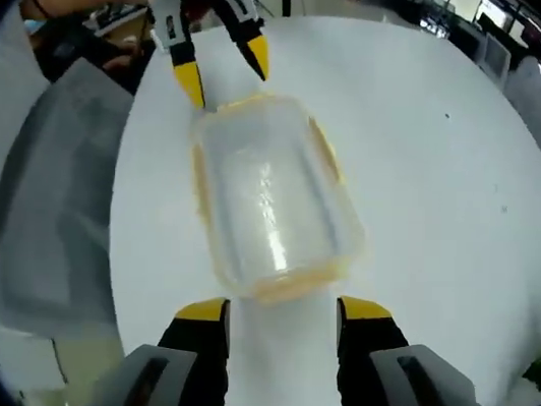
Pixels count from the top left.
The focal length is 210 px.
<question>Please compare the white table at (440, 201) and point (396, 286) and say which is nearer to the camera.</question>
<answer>Point (396, 286).</answer>
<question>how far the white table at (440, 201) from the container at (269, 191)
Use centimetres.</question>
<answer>About 22.7 centimetres.</answer>
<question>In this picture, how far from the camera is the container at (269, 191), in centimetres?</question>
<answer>About 24.0 centimetres.</answer>
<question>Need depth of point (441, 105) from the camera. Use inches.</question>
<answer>About 11.7 inches.</answer>
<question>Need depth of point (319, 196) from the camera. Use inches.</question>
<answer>About 9.2 inches.</answer>
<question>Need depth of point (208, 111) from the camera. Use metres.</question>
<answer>About 0.297 metres.</answer>
